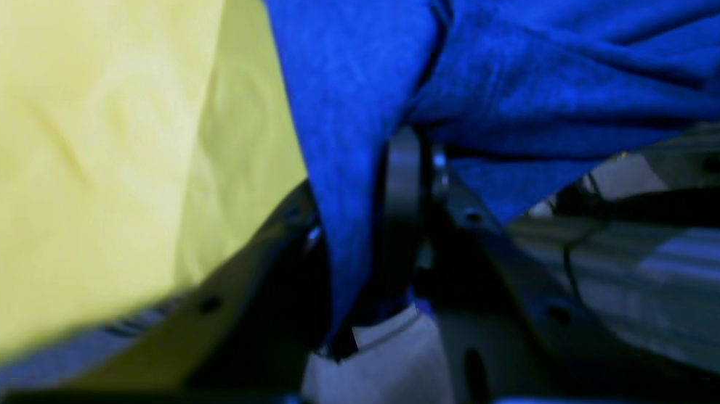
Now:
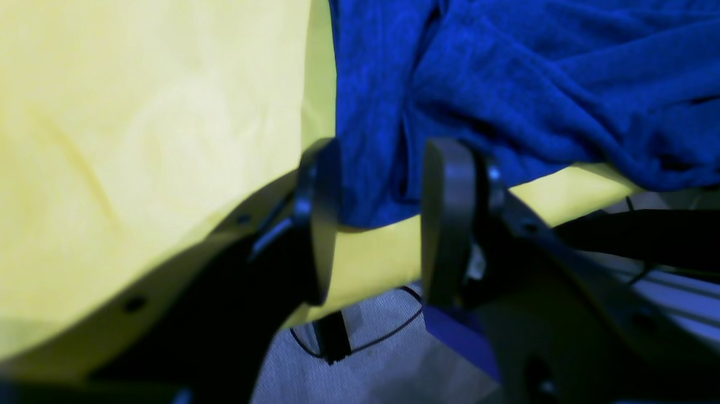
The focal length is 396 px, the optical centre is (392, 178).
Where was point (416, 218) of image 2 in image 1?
hidden
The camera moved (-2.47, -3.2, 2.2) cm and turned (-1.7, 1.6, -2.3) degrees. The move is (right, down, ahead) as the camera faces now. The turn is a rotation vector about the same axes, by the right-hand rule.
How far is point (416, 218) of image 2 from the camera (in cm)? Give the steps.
Same point in image 1: hidden, so can't triangulate
Depth by eye ≈ 19.0 cm
